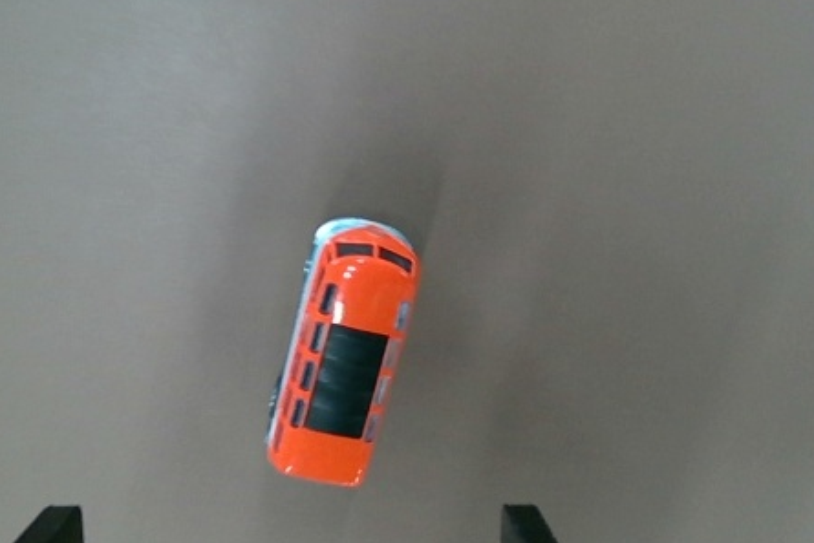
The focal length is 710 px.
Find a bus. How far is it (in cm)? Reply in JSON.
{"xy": [348, 375], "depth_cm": 31.8}
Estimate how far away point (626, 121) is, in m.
0.364
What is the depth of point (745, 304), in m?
0.387
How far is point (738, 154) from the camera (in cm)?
37.3
